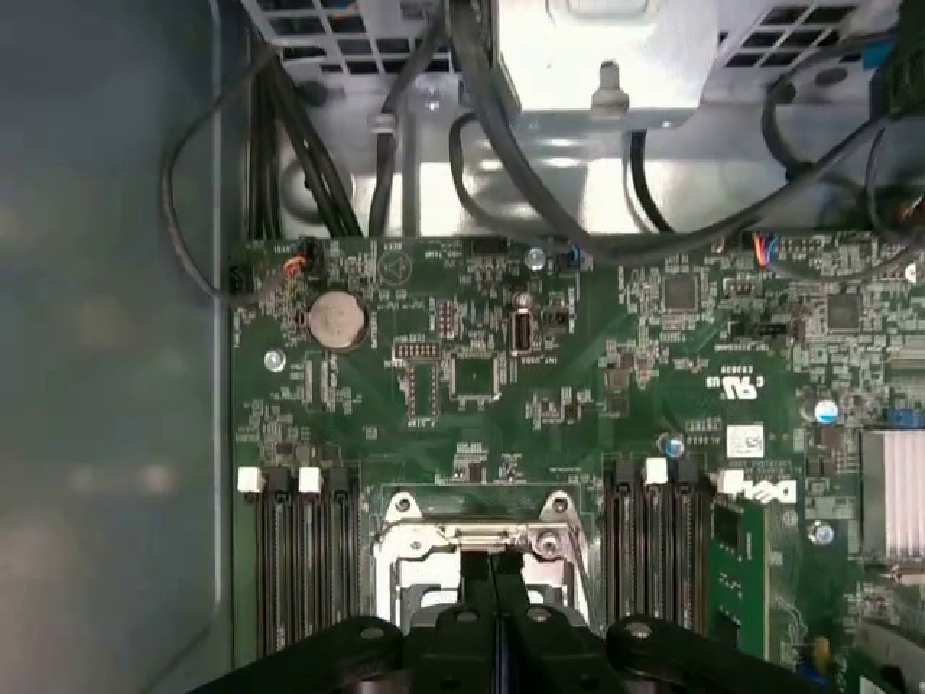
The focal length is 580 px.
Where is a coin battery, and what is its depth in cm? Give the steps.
Location: (336, 320)
Endpoints: (316, 297), (359, 340)
Apparent size = sqrt((359 - 316)^2 + (340 - 297)^2) = 61 px
Physical size ≈ 2.1 cm
Depth = focal length * physical size / apparent size = 580 * 2.1 / 61 = 20.0 cm
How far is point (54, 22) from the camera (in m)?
0.121
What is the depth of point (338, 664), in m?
0.094
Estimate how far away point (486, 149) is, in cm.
22.1
